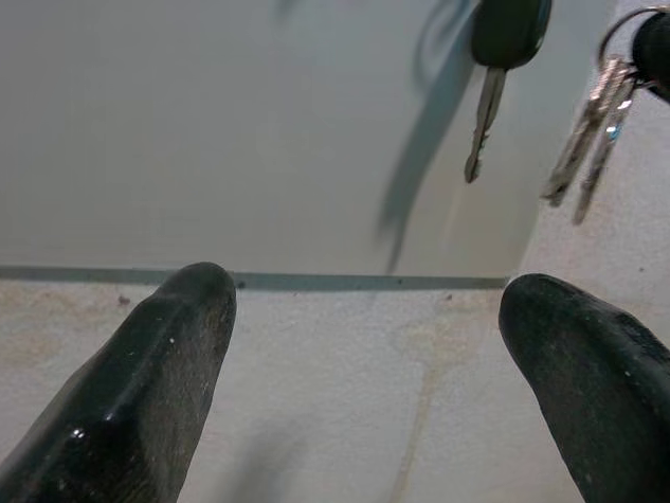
deeper of the surface at (20, 411) and the surface at (592, 105): surface at (20, 411)
camera depth of the surface at (519, 92) (millimeters): 187
sensor-to-surface at (223, 231) distance (millimeters): 188
the surface at (600, 459) distance from the surface at (223, 231) (millimeters): 157
nearer of the surface at (245, 256) and the surface at (600, 459): surface at (600, 459)
distance the surface at (592, 105) to the surface at (519, 92) (millimeters): 68
